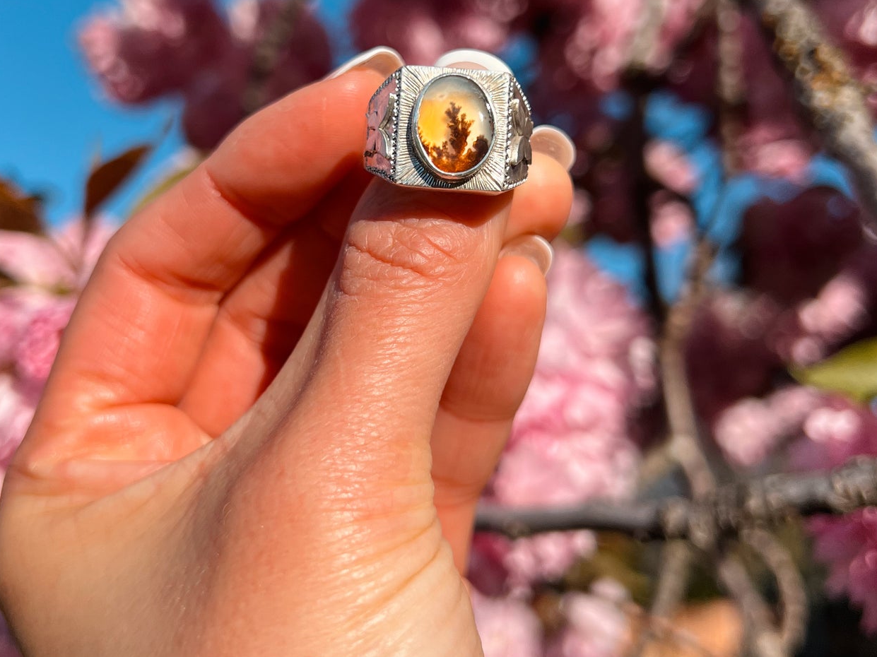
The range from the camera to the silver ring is 15.5 cm.
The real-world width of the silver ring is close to 2.2 cm.
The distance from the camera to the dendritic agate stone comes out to 15.5 cm.
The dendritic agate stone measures 1.1 cm across.
